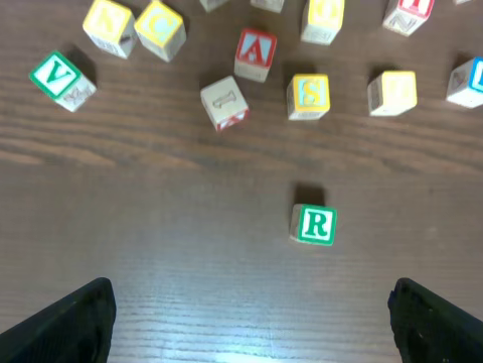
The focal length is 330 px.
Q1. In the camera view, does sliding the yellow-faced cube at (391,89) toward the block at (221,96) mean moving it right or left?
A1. left

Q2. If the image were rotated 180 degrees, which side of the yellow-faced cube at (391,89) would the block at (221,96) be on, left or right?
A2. right

